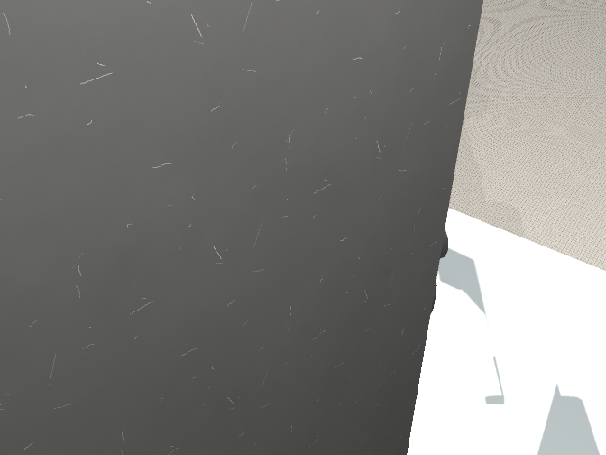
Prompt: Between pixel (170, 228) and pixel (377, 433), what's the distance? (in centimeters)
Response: Close to 36.9 cm.

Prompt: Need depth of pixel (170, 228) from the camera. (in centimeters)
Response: It's 33.0 cm away.

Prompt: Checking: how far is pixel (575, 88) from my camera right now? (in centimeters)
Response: Roughly 251.9 cm from the viewpoint.

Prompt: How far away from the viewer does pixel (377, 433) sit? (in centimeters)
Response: Maybe 64.0 cm.

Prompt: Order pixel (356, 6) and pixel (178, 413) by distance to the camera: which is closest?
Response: Pixel (356, 6) is the nearer one.

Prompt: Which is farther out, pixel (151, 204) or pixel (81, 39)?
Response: That would be pixel (151, 204).

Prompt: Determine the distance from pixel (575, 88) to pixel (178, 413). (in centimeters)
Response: Straight line: 237.0 cm.

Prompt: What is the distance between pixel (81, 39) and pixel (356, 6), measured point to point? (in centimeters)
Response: That's roughly 14.1 cm.

